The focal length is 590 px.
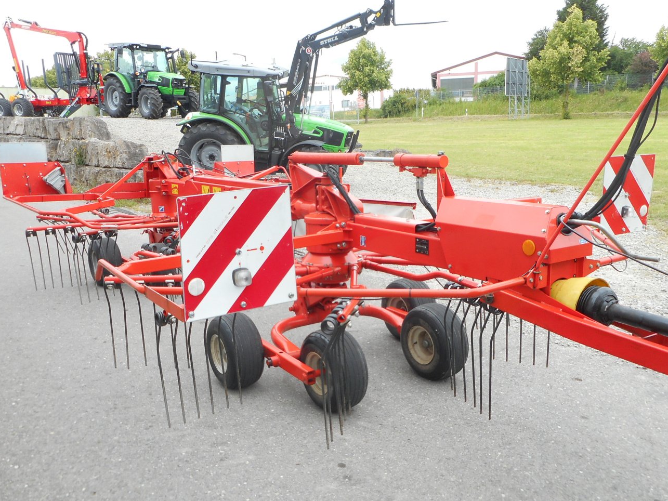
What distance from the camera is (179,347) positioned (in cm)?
453

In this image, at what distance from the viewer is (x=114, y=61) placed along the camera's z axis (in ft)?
57.3

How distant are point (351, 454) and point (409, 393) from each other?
819mm

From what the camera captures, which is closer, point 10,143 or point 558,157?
point 10,143

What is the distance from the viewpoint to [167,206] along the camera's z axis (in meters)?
6.71

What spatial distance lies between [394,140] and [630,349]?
70.2 ft

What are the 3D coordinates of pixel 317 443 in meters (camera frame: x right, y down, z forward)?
(-0.09, 1.03, 3.12)

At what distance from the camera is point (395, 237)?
3461 mm

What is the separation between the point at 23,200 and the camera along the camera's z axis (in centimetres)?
643

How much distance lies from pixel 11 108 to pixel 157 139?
330 inches

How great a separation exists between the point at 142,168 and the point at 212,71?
530cm

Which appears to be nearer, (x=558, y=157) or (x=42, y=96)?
(x=558, y=157)

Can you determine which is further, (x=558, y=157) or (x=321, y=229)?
(x=558, y=157)

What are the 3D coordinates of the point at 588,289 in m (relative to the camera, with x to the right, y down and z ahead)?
(1.12, 0.17, 2.60)

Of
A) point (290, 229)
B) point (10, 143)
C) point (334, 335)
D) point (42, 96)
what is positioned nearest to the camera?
point (290, 229)

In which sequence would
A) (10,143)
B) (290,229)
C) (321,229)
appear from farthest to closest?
(10,143), (321,229), (290,229)

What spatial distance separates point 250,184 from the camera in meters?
4.87

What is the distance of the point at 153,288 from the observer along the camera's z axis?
9.84 ft

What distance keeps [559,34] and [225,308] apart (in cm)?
4026

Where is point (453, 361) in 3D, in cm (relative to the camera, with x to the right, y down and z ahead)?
(74, 69, 365)

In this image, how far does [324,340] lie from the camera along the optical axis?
3396mm

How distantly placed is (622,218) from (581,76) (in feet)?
126

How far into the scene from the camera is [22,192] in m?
6.69
